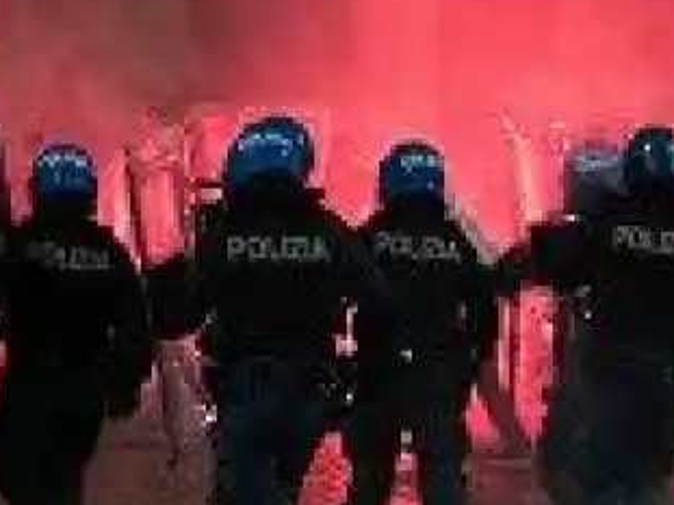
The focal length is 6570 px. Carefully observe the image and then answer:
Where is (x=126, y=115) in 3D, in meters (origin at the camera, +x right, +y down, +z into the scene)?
(-1.06, -0.69, 33.12)

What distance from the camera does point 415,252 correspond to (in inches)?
727

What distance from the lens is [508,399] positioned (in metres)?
26.7

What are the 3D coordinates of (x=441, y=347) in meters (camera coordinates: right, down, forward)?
(0.29, 0.27, 18.46)

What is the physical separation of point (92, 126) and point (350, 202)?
1464 mm

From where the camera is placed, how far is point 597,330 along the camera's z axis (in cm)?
1825

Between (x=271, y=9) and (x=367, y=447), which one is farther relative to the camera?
(x=271, y=9)

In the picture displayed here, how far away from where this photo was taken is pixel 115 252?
18879 mm

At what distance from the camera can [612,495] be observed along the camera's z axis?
18071mm

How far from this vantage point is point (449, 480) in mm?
18447

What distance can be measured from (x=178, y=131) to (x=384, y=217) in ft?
37.4

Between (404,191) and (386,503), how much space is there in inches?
35.2

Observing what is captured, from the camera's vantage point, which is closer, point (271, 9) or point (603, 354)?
point (603, 354)

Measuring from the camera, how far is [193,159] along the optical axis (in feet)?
96.1

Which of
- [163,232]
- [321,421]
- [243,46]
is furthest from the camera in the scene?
[243,46]

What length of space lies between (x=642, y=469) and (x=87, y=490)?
6130mm

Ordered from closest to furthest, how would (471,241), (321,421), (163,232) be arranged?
1. (321,421)
2. (471,241)
3. (163,232)

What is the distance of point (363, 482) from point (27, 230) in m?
1.38

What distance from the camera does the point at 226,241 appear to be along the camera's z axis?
1593cm

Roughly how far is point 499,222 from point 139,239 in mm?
7289

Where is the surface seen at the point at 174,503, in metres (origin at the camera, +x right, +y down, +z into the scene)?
(-0.58, 0.90, 23.52)

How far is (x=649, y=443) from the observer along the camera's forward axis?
59.4ft

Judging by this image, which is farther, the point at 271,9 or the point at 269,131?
the point at 271,9
